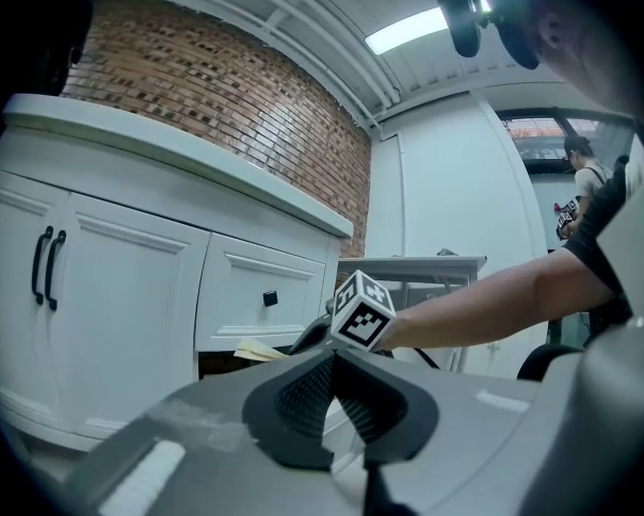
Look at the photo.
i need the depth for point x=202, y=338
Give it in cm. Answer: The depth is 23.9 cm.
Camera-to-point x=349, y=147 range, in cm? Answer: Its depth is about 128.4 cm.
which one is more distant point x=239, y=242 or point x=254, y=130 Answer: Farther: point x=254, y=130
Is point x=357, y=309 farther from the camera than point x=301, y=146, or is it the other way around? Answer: Point x=301, y=146 sits farther back.
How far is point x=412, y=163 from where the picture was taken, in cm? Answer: It's roughly 118.7 cm from the lens.
